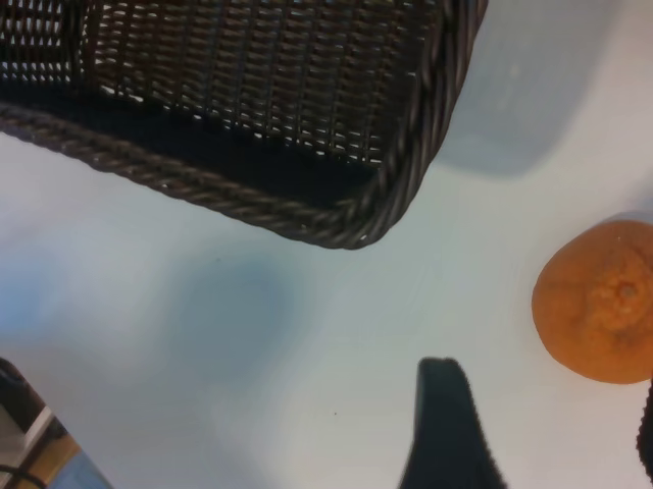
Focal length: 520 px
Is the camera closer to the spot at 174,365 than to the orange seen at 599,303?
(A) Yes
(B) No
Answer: B
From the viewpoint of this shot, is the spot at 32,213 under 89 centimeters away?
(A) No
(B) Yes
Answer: B
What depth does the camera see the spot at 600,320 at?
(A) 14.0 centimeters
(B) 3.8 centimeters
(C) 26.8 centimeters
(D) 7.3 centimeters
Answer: C
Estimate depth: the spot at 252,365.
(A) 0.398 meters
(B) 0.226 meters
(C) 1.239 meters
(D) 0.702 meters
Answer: A
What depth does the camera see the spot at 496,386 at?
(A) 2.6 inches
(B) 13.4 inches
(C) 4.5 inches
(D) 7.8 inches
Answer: B
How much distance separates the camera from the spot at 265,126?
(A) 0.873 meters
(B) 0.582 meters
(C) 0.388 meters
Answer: C
